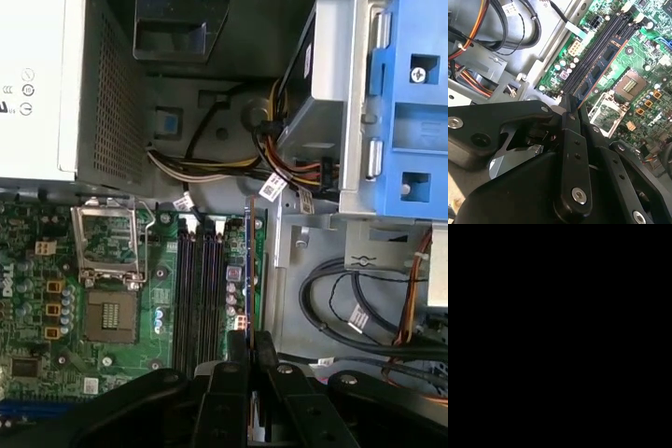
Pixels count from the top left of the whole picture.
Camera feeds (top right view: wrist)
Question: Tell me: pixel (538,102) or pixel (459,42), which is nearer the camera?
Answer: pixel (538,102)

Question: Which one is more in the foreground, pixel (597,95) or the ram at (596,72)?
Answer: the ram at (596,72)

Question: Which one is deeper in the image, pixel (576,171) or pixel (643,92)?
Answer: pixel (643,92)

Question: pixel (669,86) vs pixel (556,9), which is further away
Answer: pixel (669,86)

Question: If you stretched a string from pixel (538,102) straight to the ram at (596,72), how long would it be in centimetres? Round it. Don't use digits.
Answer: six centimetres

